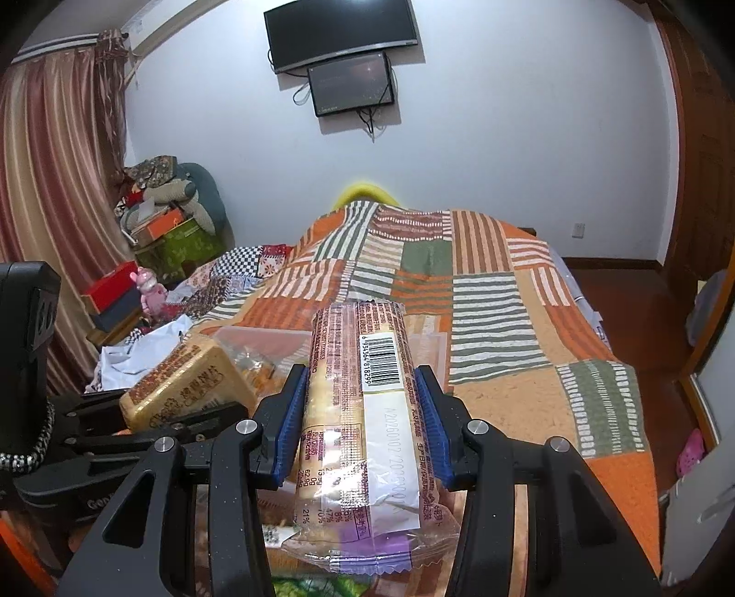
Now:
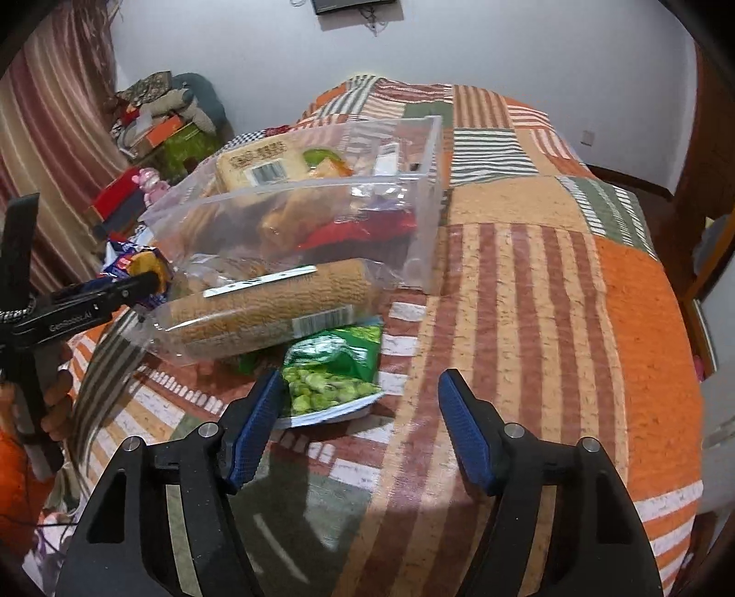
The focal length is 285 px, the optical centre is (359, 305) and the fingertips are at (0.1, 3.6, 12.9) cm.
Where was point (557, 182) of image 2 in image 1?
[557, 378]
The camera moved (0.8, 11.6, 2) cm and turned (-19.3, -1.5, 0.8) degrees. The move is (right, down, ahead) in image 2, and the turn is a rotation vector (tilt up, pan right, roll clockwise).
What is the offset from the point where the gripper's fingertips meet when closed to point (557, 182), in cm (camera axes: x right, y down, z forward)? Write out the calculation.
In image 1: (557, 378)
Lens distortion: too large to triangulate
Depth by eye ≈ 21.6 cm
Right of the camera ≈ 20.0 cm
Down from the camera ≈ -12.4 cm
Offset = (right, down, depth) - fingertips = (20.0, -12.4, 21.6) - (0.1, 3.6, 12.9) = (19.9, -16.0, 8.7) cm
Would closing now pinch that exact spot? no
